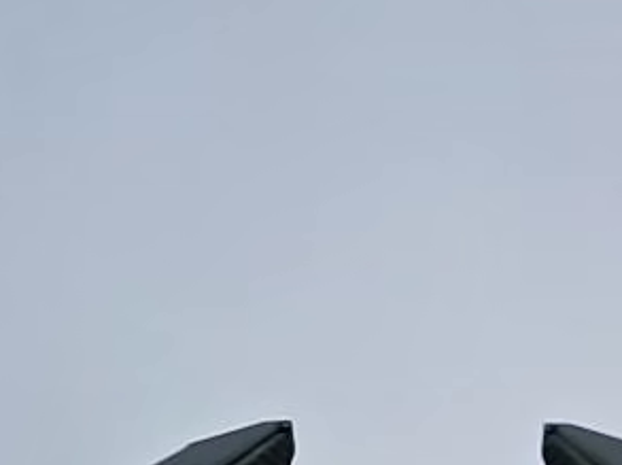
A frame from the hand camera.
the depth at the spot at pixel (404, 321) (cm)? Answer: About 68.8 centimetres
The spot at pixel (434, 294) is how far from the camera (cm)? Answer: About 68.3 centimetres
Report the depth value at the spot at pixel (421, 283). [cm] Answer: About 68.6 centimetres
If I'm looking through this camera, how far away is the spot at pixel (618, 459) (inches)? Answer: About 2.8 inches
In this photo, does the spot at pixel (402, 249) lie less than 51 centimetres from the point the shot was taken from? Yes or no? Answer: No
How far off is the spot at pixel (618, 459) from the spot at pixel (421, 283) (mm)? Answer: About 621 millimetres
